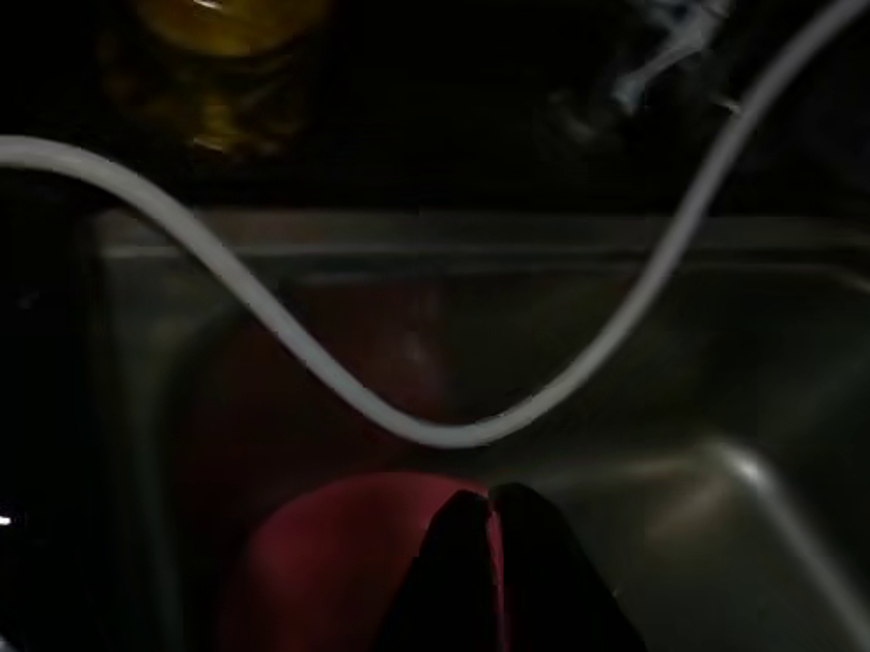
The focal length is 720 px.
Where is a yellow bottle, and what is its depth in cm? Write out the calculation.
Pixel: (213, 67)
Edge pixels: (106, 75), (310, 75)
Span in pixels = 310 - 106 = 204 px
Physical span ~ 7.8 cm
Distance from the camera = focal length * physical span / span in pixels = 720 * 7.8 / 204 = 27.5 cm
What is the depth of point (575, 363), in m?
0.40
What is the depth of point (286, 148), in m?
0.30
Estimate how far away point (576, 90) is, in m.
0.38
